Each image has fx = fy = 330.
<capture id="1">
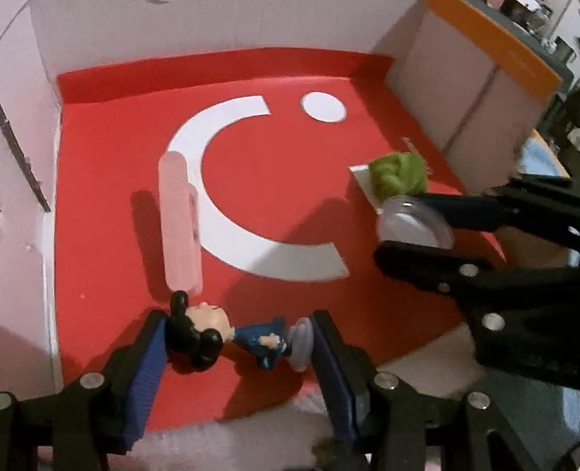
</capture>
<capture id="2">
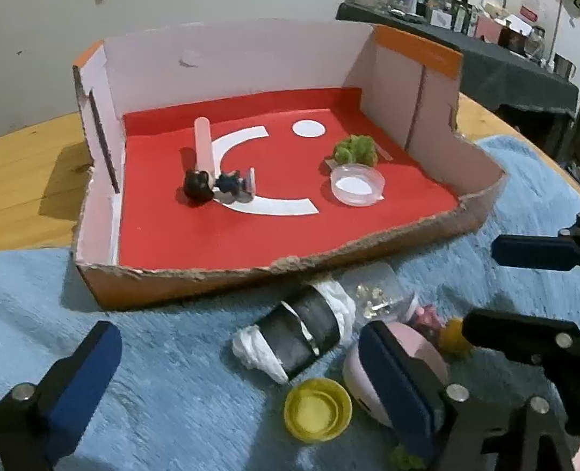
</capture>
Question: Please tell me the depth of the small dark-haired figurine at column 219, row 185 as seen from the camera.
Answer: 22.5 cm

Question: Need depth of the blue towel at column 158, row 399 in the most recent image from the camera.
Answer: 13.0 cm

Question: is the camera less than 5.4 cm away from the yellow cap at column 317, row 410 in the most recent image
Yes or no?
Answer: No

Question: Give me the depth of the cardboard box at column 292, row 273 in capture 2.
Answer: 15.9 cm

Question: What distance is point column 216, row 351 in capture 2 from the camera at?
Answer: 15.2 cm

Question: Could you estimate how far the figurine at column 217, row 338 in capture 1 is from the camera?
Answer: 9.4 cm

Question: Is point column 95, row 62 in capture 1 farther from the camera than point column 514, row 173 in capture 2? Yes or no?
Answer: No

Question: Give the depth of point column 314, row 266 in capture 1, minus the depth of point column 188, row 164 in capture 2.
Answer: -10.5 cm

